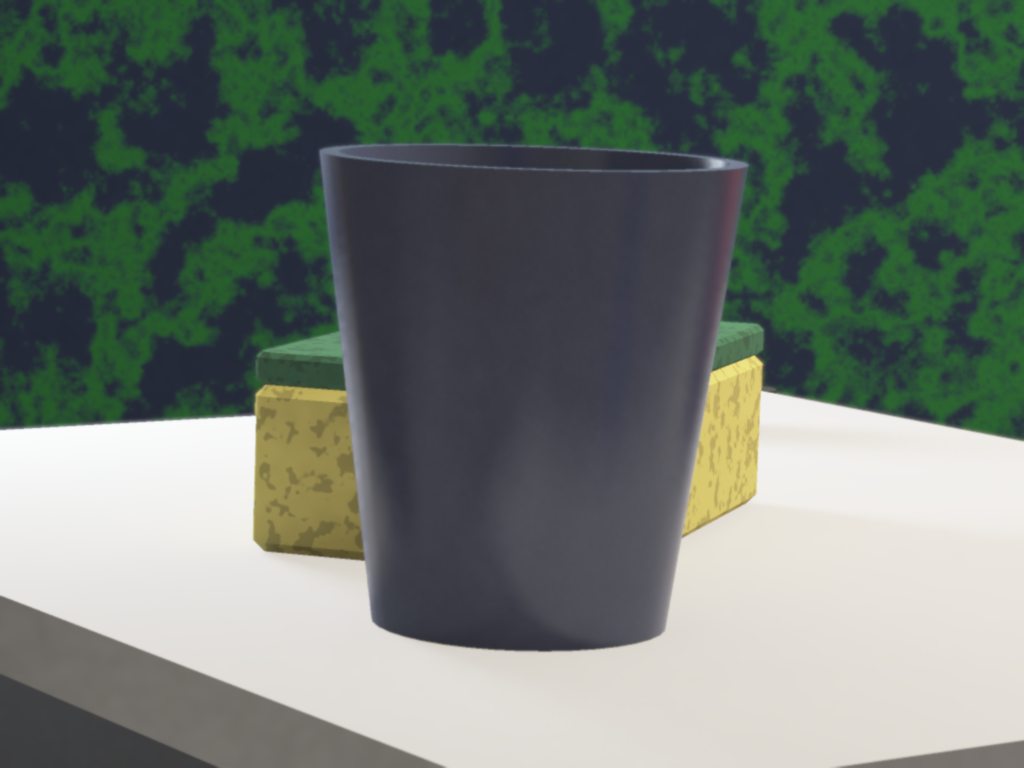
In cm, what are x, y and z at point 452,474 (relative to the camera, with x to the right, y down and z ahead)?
(-0.9, 1.4, 51.6)

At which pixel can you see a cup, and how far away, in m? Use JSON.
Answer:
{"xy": [526, 380], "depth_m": 0.510}

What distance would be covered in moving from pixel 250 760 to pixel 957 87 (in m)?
3.82

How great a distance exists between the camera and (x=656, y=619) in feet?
1.75

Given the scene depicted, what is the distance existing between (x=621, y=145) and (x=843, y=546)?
374.6cm

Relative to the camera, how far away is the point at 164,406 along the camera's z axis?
4565mm

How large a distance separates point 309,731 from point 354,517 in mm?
123

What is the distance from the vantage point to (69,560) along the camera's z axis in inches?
23.12

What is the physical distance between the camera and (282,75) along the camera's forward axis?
4468 mm

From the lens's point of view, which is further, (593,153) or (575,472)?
(593,153)

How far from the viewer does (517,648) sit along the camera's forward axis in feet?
1.71

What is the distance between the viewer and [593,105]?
4362 mm

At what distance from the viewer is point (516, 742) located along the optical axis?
0.46 metres

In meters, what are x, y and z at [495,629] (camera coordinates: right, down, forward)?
(-0.003, 0.039, 0.521)

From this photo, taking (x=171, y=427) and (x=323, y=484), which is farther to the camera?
(x=171, y=427)

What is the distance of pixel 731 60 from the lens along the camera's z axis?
430.8 centimetres

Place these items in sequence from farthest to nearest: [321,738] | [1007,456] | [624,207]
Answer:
[1007,456], [624,207], [321,738]

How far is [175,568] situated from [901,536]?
0.15 meters
